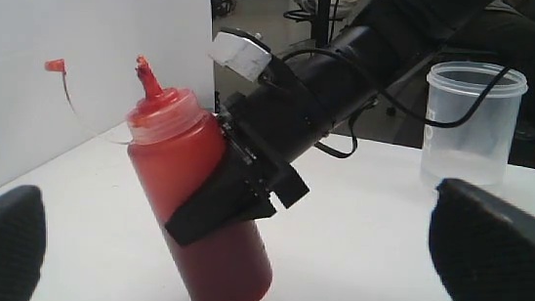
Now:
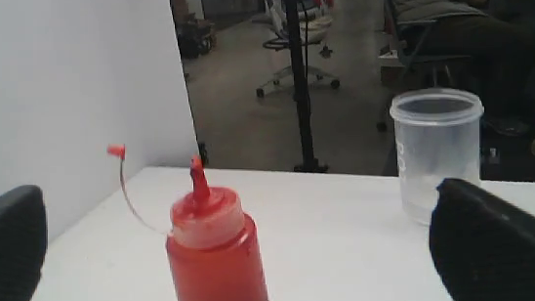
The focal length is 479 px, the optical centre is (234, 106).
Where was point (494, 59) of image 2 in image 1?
[517, 61]
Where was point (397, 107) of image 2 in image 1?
[436, 73]
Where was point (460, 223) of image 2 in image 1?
on the gripper
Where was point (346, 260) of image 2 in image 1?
[358, 220]
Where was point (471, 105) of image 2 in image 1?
[514, 82]
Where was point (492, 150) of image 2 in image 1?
hidden
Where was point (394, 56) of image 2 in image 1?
hidden
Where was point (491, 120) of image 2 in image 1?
hidden
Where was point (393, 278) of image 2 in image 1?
[406, 243]
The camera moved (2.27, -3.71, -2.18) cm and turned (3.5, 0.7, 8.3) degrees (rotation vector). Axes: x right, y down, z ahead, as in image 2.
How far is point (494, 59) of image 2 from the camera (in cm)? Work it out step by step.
Same point in image 1: (517, 61)
Lens distortion: small
Without the rotation = (517, 61) rotated by (-3.5, -0.7, -8.3) degrees = (500, 51)
Shift in y = 51 - 59 = -8 px, too small to triangulate
Estimated depth ≈ 267.3 cm
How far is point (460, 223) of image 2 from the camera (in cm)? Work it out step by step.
Same point in image 1: it moves with the camera, so can't triangulate
Estimated depth ≈ 9.6 cm
